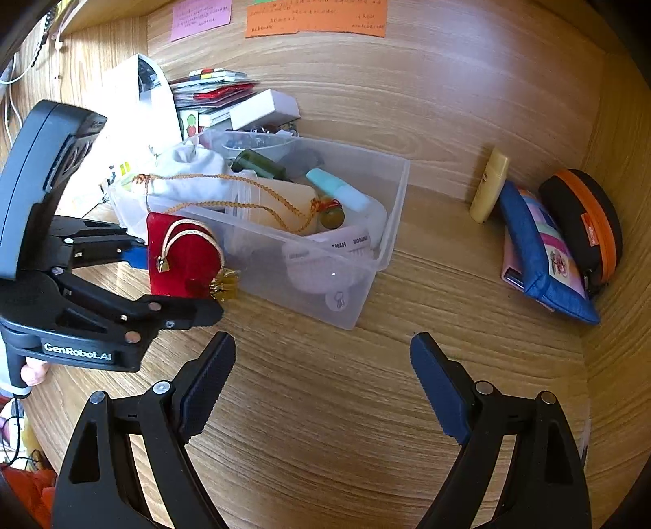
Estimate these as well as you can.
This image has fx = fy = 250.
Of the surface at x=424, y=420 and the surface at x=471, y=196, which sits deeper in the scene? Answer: the surface at x=471, y=196
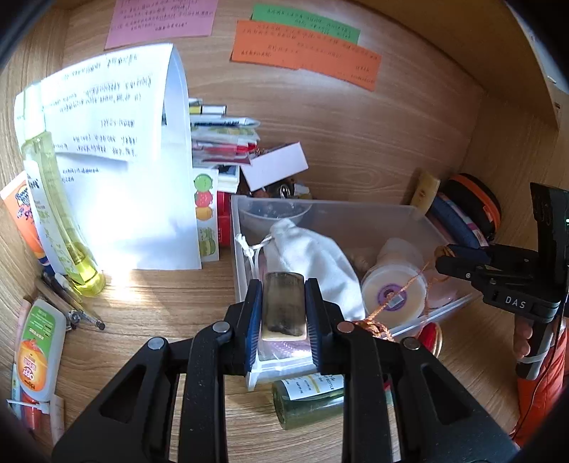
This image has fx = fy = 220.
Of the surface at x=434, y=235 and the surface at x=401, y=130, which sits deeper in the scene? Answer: the surface at x=401, y=130
